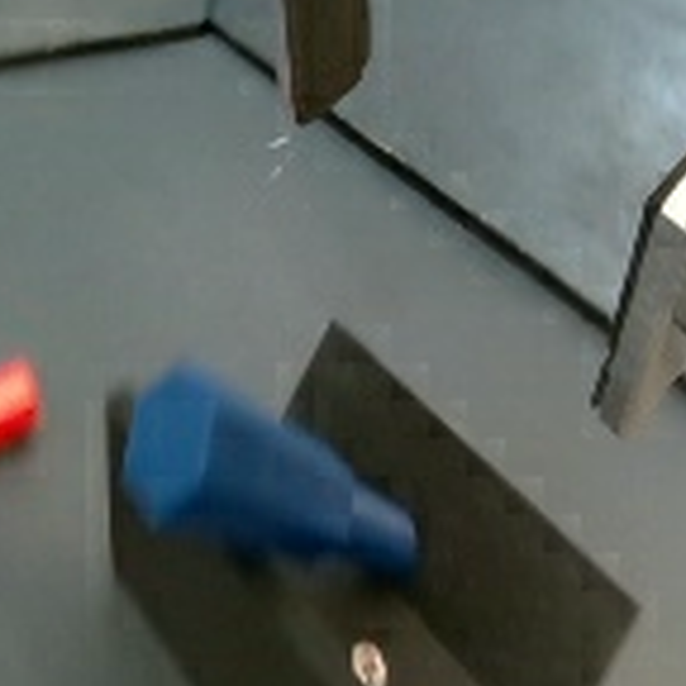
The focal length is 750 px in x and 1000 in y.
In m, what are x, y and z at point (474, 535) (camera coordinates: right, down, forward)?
(0.038, 0.042, 0.215)

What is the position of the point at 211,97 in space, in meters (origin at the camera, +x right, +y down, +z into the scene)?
(-0.076, -0.108, 0.452)

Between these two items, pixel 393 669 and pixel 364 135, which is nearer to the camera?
pixel 393 669

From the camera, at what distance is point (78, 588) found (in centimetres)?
21.8

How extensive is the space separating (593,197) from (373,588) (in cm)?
21.3

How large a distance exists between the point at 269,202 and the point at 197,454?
9.88 inches

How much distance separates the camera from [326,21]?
15.6 cm

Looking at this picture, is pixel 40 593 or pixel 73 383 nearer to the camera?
pixel 40 593

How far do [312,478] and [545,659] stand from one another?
81mm

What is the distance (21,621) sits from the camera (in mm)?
209

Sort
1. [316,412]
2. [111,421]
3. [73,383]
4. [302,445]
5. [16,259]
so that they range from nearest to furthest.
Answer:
[302,445] < [111,421] < [316,412] < [73,383] < [16,259]

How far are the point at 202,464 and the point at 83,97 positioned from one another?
327 millimetres

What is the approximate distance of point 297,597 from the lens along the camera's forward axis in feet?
0.537

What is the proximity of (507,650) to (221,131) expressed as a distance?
292mm

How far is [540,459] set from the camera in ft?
0.932

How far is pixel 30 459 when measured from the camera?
0.247 m

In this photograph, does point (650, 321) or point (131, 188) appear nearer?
point (650, 321)

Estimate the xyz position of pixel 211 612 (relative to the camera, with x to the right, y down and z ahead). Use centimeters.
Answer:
(-3.1, 4.9, 18.2)

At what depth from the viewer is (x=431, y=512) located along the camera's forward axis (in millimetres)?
223

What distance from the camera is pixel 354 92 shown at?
44.6 cm

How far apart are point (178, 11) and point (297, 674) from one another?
413 millimetres

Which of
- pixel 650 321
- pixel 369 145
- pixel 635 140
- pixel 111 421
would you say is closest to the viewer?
pixel 650 321

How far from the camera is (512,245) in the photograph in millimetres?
379
